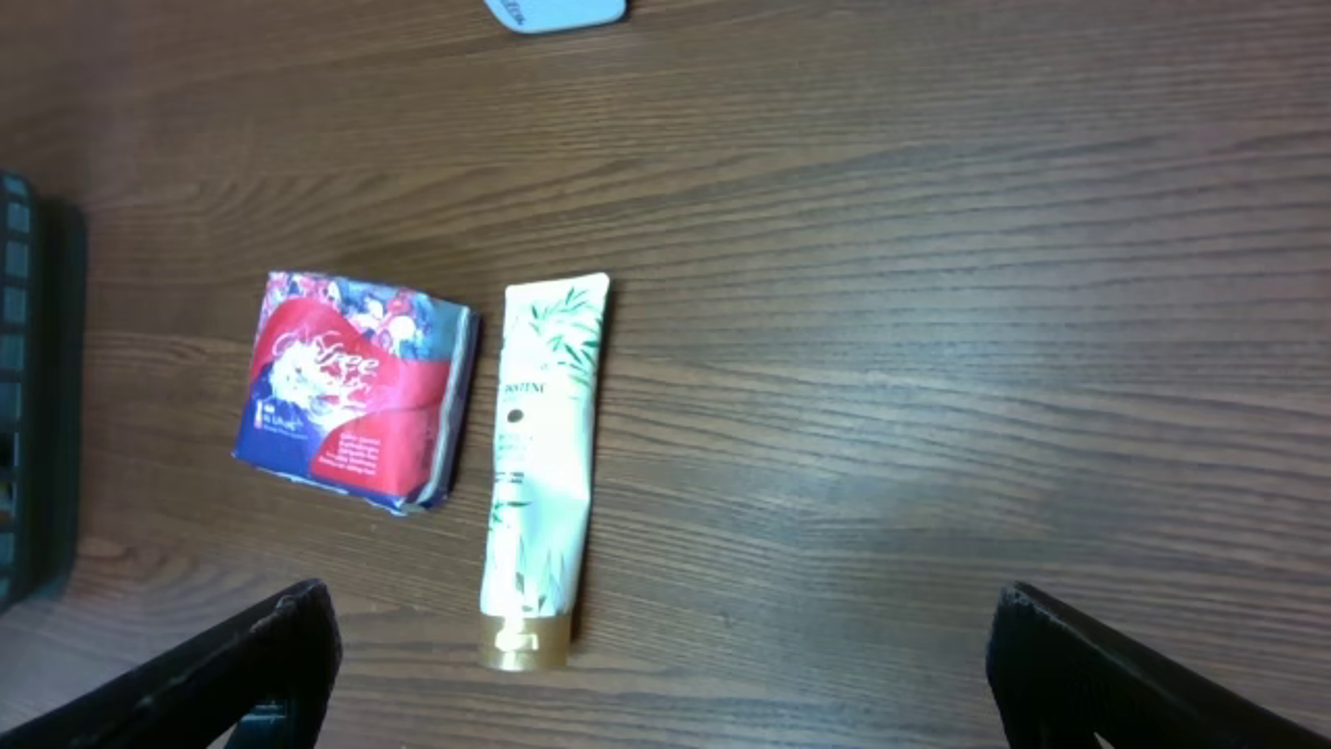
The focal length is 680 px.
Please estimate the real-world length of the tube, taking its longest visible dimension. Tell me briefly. 209 millimeters or so.
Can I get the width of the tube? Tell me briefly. Maybe 52 millimeters.
